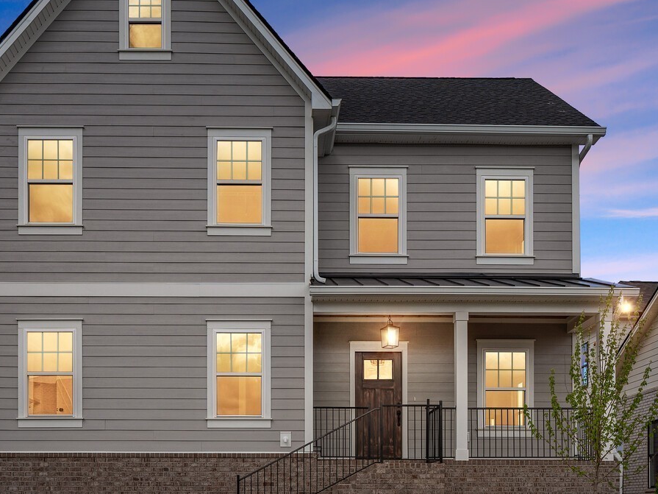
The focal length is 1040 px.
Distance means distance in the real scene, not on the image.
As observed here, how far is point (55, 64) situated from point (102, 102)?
107 cm

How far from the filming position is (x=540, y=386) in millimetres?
20004

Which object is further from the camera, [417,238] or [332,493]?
[417,238]

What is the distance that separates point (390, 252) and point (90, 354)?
19.6ft

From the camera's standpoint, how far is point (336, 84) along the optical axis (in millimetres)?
23034

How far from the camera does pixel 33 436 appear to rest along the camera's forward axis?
17624 mm

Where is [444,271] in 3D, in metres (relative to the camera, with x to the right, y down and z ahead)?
(2.21, 0.46, 20.01)

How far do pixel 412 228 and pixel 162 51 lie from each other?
5823mm

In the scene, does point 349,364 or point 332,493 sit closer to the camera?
point 332,493

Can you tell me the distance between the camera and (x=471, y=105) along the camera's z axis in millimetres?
21442

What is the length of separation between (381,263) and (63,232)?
19.7ft

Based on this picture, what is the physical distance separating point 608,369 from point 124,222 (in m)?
8.68

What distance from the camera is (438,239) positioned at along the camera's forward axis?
20183 mm

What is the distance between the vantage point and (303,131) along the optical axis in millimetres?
18310

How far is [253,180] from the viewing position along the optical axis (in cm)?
1824

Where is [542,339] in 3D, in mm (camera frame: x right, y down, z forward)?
(4111, 1769, 20202)

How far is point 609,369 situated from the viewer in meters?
13.6

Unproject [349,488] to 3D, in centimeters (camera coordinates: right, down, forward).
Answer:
(33, 384, 1672)

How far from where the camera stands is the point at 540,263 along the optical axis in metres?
20.1

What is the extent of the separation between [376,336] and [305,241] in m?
2.89

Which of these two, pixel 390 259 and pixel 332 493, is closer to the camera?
pixel 332 493
